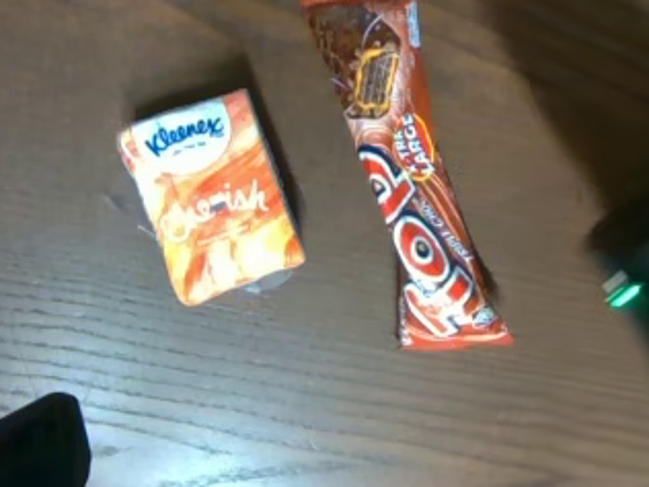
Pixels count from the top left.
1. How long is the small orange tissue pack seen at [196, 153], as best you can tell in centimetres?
It's about 7.3 centimetres long.
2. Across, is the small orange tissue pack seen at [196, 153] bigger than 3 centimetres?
yes
